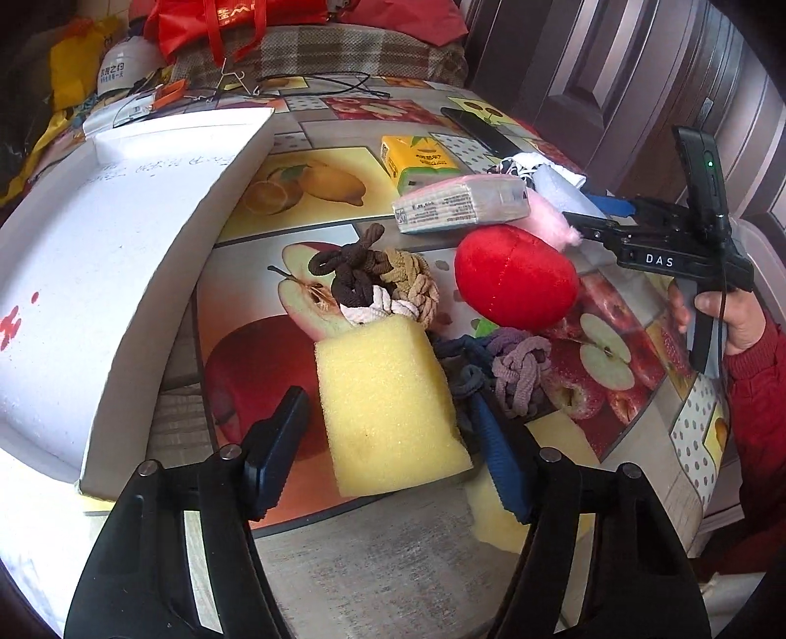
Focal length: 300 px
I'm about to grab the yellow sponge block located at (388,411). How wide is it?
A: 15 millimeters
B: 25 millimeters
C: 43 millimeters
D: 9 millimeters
C
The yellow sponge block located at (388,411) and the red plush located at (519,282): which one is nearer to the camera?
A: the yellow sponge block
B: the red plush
A
